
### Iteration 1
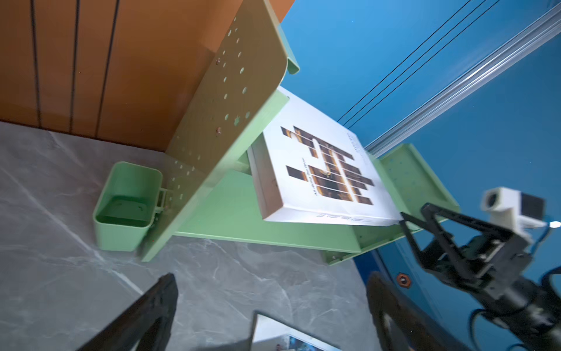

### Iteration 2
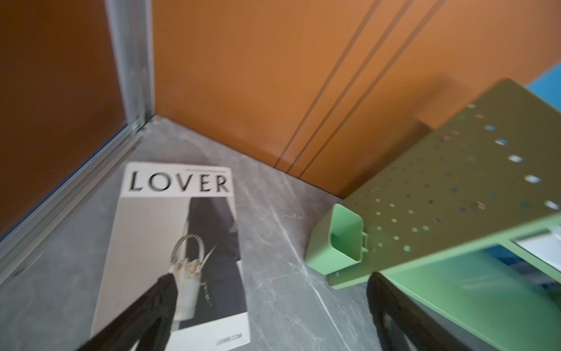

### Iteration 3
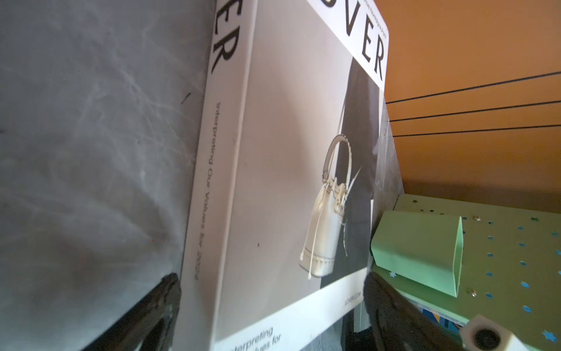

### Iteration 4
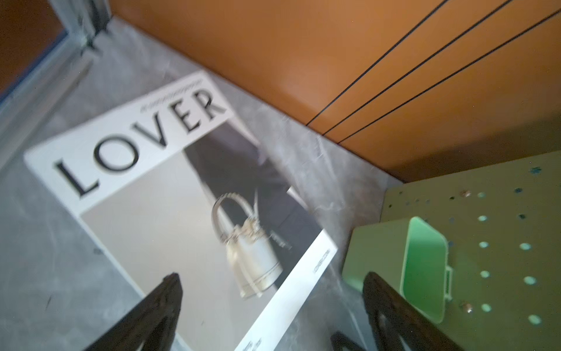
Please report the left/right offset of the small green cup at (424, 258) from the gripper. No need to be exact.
Right: 19 cm
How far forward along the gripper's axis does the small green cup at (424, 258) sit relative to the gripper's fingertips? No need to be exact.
11 cm
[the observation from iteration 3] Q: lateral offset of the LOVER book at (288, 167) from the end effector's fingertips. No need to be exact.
Right: 1 cm
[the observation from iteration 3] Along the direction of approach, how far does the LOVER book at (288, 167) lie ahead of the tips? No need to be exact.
4 cm
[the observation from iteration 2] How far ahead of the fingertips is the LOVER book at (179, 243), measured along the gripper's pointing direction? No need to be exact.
15 cm
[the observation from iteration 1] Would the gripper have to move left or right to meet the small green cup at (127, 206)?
Left
